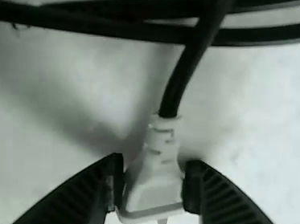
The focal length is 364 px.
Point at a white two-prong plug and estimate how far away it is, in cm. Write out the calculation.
Location: (151, 177)
Endpoints: (127, 175), (182, 175)
Span in pixels = 182 - 127 = 55 px
True span ≈ 1.8 cm
Distance from the camera = focal length * true span / span in pixels = 364 * 1.8 / 55 = 11.9 cm
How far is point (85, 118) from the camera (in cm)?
11.6
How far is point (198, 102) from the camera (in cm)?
10.7
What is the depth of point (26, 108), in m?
0.116
